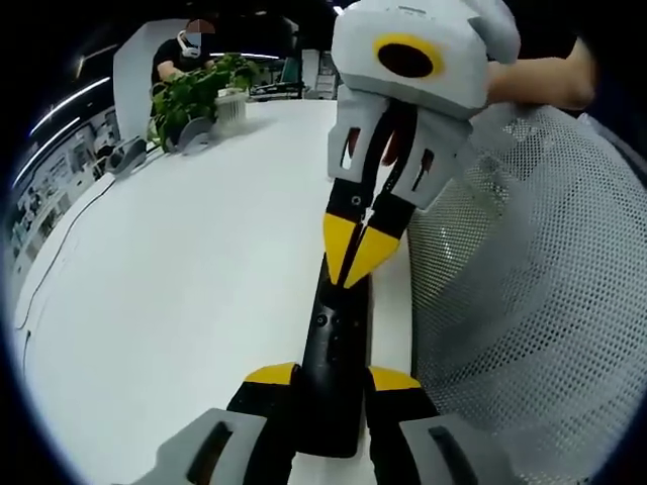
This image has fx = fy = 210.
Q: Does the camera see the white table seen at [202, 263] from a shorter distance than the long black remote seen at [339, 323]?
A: No.
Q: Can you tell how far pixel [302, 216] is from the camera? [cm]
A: Pixel [302, 216] sits about 22.5 cm away.
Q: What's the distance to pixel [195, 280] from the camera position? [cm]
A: I'd say 16.0 cm.
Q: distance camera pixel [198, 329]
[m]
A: Roughly 0.131 m from the viewpoint.
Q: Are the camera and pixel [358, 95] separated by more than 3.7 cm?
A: Yes.
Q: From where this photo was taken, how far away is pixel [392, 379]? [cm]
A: Maybe 8.4 cm.
